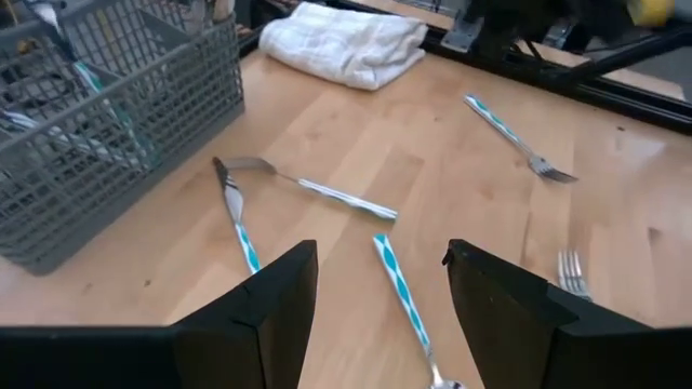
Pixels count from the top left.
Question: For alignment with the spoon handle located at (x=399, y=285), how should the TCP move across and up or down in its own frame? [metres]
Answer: 0.038 to the right; 0.137 down

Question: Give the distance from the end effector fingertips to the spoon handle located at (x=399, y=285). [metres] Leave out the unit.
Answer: 0.237

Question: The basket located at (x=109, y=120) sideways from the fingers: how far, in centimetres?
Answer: 22.4 to the left

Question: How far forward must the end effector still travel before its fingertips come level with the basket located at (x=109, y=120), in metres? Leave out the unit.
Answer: 0.217

